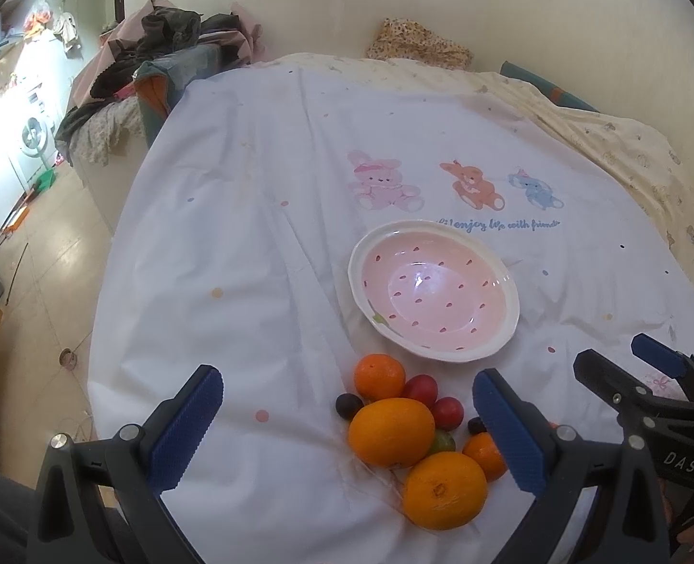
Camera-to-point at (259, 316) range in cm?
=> Roughly 26.2 cm
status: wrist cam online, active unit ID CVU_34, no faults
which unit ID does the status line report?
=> CVU_34
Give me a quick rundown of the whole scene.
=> A pink dish with a white rim sits on a white printed sheet, with a cluster of orange, red and dark round fruits just in front of it. Dark gripper jaws with blue pads reach in from the bottom, and part of another gripper shows at the right edge. Clothes are piled at the back left, with a tiled floor and a washing machine beyond.
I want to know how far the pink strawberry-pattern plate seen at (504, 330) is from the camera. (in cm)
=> Roughly 27.8 cm
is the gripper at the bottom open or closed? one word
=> Open
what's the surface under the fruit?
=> A white sheet with cartoon animals printed on it
